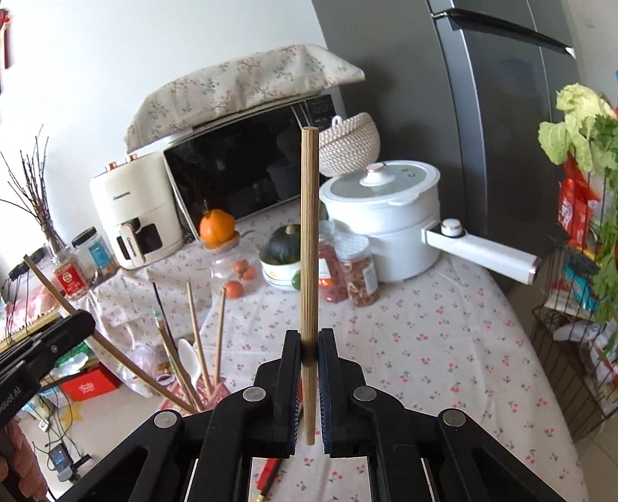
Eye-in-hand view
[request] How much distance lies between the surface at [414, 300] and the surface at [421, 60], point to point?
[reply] 56.2 cm
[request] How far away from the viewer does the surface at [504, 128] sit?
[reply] 51.6 cm
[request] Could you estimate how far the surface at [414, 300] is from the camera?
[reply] 48.8 cm
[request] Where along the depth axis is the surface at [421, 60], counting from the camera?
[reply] 52.7 cm
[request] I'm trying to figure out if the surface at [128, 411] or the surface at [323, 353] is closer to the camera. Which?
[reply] The surface at [323, 353]
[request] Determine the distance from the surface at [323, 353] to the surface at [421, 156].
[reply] 75.2 cm
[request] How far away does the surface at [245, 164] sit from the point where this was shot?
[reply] 67.4 cm
